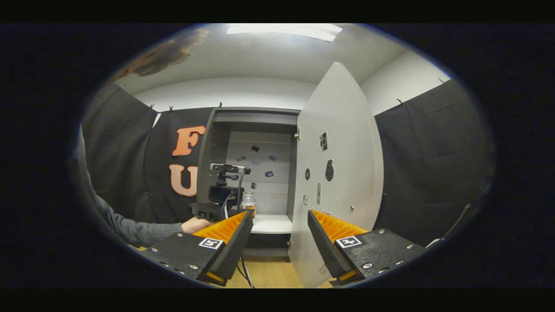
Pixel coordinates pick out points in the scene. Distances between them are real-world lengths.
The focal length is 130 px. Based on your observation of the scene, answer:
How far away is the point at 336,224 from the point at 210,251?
11.1 cm

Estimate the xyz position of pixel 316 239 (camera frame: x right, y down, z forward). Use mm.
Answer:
(38, 82, 104)

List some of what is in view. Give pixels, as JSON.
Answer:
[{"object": "bottle", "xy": [248, 201]}]

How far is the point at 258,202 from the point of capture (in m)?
0.799

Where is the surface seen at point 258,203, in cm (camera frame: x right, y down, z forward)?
(-12.4, 26.3, 79.9)

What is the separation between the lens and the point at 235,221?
0.406 ft

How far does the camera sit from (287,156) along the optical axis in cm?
85.7

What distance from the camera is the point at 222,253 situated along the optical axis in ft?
0.203

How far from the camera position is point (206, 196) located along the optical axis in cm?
50.0

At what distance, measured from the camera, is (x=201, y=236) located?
7.9 cm

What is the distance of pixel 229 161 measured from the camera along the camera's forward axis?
78.0 cm

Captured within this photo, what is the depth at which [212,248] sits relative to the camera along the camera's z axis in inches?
2.41

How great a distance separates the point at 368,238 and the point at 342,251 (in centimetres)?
2.4
